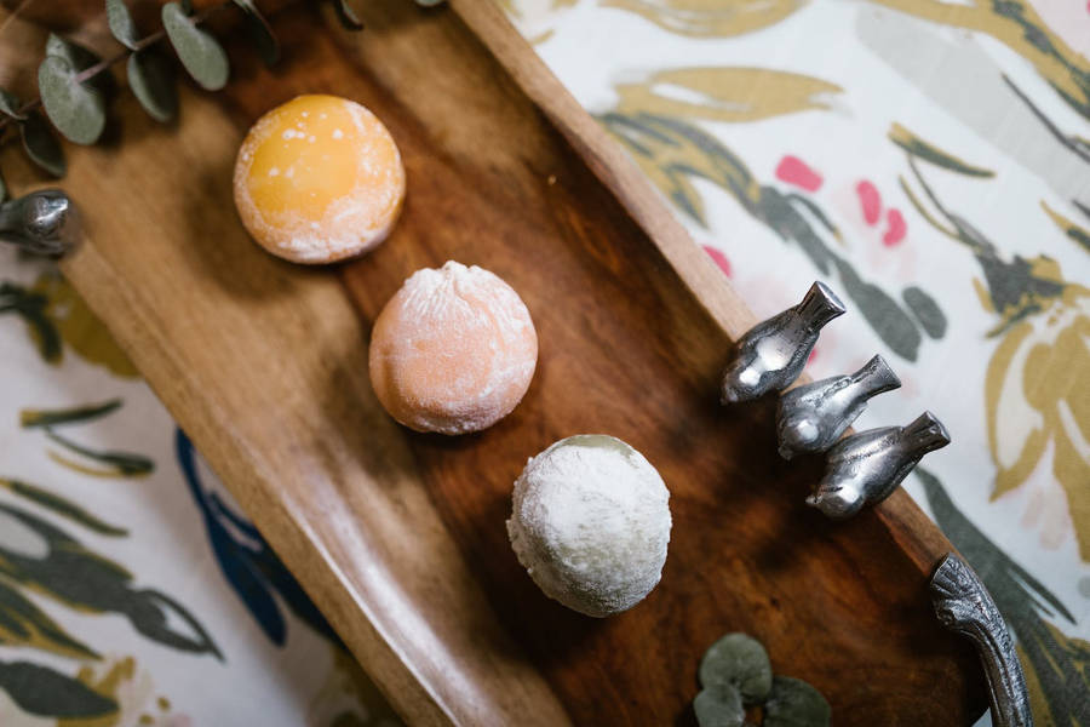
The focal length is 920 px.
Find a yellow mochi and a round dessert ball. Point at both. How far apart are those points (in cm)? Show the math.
Yellow mochi: at (319, 179), depth ~ 24.1 cm
Round dessert ball: at (592, 524), depth ~ 22.3 cm
Gap across the image ~ 11.2 cm
Depth gap = 24.1 - 22.3 = 1.8 cm
Straight-line distance = sqrt(gap across the image**2 + depth gap**2) = sqrt(11.2**2 + 1.8**2) = 11.3 cm
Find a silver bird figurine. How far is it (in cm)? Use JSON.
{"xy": [875, 464], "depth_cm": 22.8}
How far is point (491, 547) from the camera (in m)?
0.258
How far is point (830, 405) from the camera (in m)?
0.231
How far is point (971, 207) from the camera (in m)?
0.274
